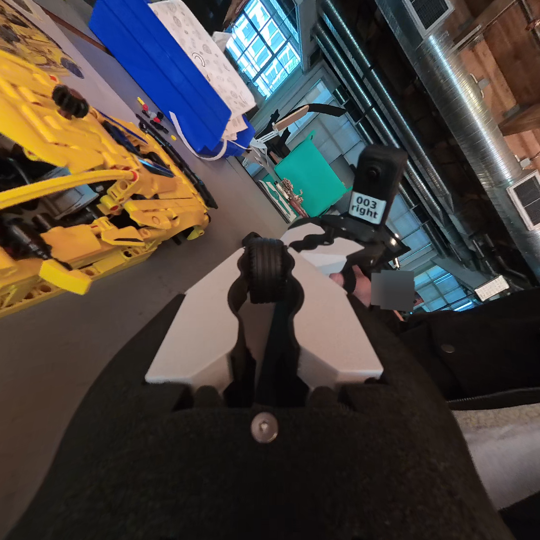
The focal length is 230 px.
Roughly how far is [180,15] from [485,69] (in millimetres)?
4444

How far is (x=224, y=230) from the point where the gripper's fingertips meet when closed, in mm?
203

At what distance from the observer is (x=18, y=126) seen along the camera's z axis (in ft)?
0.288

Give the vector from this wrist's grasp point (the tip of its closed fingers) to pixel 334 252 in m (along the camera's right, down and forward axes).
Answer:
(0.055, 0.000, 0.041)

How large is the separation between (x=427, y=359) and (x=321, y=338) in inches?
13.05

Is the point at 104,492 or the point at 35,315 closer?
the point at 104,492

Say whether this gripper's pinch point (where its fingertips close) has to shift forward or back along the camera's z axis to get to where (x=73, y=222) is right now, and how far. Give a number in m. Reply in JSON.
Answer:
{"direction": "back", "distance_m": 0.032}

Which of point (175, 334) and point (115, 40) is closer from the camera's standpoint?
point (175, 334)

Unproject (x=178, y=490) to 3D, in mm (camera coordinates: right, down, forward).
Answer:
(-17, 40, 41)

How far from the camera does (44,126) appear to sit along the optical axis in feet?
0.320

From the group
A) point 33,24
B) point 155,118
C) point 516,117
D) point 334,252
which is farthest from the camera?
point 516,117

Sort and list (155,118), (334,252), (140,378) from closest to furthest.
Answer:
(140,378) < (334,252) < (155,118)

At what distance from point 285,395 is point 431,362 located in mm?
239

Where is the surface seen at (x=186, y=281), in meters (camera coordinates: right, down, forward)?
(-0.078, 0.011, 0.211)

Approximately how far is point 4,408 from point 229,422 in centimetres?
10.5

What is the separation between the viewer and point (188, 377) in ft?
0.208

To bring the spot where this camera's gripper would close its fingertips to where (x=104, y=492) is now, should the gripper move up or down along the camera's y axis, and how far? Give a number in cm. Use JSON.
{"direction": "down", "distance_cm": 5.5}

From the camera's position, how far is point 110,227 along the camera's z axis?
127 mm

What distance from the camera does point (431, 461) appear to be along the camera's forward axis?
45 mm

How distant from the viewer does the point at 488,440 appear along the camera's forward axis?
9.42 inches

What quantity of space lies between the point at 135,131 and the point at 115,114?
0.443 feet

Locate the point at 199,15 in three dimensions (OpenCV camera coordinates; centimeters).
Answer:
(-32.7, -118.3, 105.3)

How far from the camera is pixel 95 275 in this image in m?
0.140

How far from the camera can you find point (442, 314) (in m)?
0.372

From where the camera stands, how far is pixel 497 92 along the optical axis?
9.925ft

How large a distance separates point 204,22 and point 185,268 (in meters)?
1.517

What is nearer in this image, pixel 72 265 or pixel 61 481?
pixel 61 481
